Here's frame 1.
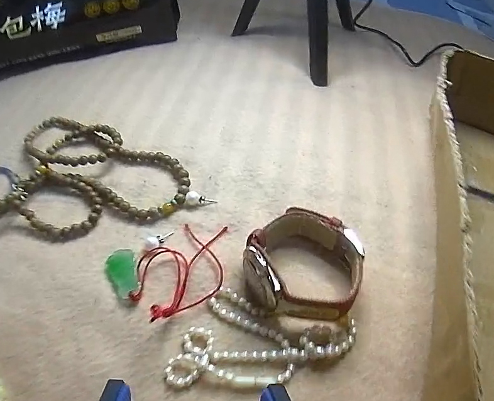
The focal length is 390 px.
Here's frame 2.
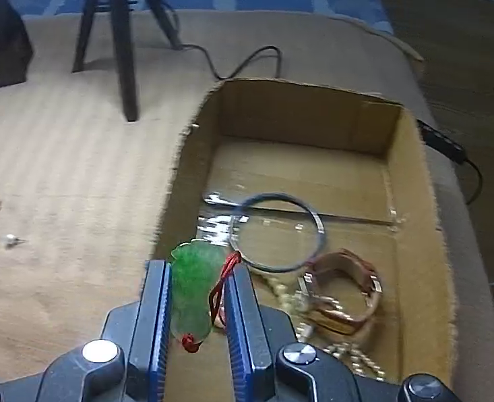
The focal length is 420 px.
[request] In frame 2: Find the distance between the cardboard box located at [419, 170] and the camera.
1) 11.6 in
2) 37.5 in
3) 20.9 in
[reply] 1
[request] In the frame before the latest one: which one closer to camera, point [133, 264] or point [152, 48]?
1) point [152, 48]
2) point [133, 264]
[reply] 2
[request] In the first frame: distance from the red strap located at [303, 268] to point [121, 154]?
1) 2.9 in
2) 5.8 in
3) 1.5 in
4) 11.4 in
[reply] 2
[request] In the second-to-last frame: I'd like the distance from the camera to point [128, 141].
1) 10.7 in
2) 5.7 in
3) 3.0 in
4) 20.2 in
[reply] 1
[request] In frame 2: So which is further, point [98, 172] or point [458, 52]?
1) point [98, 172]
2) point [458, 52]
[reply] 2
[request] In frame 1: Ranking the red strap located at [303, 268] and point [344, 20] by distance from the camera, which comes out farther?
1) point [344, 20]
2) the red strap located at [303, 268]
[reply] 1
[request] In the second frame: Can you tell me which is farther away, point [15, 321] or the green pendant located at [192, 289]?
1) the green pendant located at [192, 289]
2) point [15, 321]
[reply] 2
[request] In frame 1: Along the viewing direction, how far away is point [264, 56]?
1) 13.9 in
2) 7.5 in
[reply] 1
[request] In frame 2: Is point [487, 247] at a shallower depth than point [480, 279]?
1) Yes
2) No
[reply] 2
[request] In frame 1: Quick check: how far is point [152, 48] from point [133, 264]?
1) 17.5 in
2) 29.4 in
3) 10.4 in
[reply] 3
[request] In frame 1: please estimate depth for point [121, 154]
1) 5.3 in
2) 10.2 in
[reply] 2
